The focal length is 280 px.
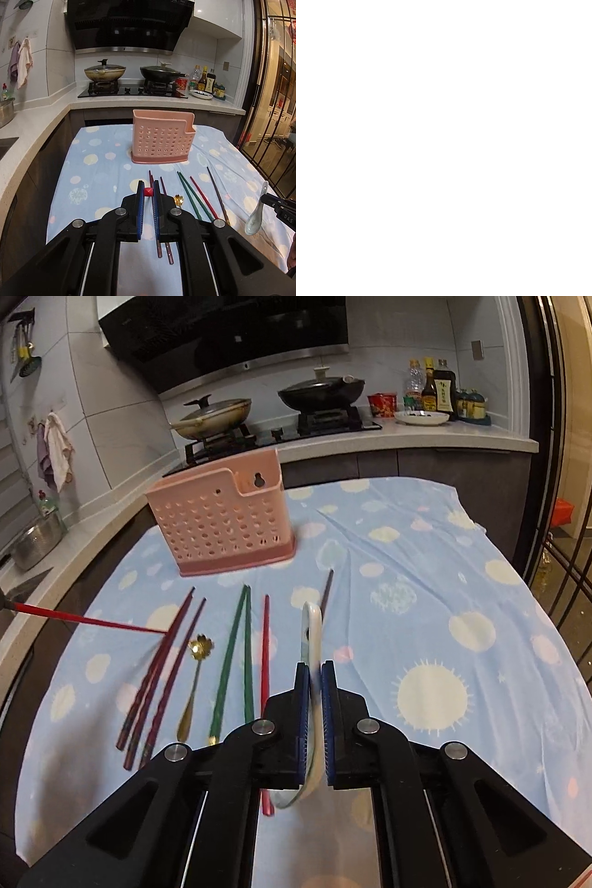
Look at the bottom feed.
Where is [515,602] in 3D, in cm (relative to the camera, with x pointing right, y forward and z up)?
(24.2, 24.5, -1.0)

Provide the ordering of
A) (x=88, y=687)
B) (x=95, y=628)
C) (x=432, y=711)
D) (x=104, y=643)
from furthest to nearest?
(x=95, y=628)
(x=104, y=643)
(x=88, y=687)
(x=432, y=711)

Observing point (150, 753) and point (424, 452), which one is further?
point (424, 452)

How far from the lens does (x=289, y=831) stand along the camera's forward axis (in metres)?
0.143

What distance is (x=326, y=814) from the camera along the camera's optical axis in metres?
0.149

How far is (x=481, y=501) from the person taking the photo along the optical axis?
2.515 ft

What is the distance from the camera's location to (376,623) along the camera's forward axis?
27.2cm

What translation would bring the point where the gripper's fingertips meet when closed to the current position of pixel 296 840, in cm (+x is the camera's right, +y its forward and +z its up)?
(-1.3, 0.9, -12.7)

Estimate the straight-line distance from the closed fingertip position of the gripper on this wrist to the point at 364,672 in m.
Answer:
0.119

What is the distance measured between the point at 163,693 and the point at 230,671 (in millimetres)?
79

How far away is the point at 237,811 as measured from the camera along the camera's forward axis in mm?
43

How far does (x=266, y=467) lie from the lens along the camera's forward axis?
359mm

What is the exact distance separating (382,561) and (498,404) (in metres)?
1.019

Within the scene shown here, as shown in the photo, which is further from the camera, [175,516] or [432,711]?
[175,516]

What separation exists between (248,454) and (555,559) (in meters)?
1.042

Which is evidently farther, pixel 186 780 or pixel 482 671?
pixel 482 671

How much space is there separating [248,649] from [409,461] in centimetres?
72.8

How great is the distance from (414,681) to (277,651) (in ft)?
0.434

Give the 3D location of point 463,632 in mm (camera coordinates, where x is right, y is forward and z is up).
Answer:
(161, 237, -39)

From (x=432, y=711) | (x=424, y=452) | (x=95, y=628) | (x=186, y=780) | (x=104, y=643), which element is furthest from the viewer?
(x=424, y=452)

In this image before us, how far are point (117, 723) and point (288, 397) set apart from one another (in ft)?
3.354

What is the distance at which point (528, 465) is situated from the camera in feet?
2.109

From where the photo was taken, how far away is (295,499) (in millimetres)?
535

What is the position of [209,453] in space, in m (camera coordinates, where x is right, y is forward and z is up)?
(-0.334, 0.937, 0.522)

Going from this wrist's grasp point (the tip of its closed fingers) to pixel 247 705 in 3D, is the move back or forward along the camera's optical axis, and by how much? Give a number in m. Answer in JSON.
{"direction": "forward", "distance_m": 0.101}

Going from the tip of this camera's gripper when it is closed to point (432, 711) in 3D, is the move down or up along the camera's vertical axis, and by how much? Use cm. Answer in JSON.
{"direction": "down", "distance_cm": 5.3}

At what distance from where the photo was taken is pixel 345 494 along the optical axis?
513mm
